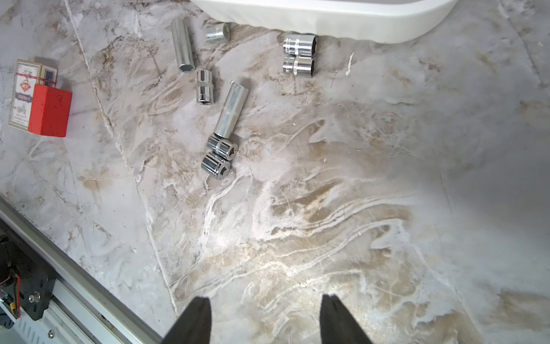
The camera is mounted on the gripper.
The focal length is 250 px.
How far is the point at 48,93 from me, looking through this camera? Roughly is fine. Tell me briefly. I'd say 31 centimeters.
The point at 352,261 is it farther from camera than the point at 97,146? no
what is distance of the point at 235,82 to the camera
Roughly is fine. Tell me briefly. Roughly 25 centimeters from the viewpoint.
